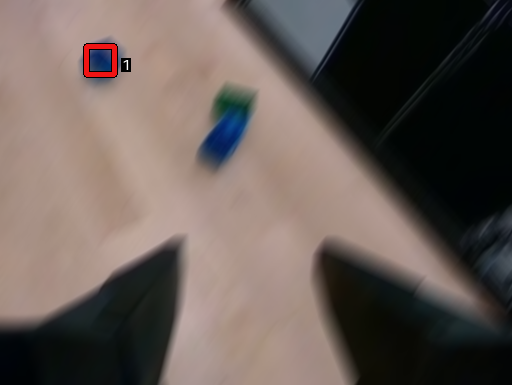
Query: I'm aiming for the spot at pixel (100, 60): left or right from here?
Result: Left
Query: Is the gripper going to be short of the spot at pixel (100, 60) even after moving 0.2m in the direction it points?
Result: Yep
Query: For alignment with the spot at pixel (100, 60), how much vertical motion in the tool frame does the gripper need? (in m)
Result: 0.062m up
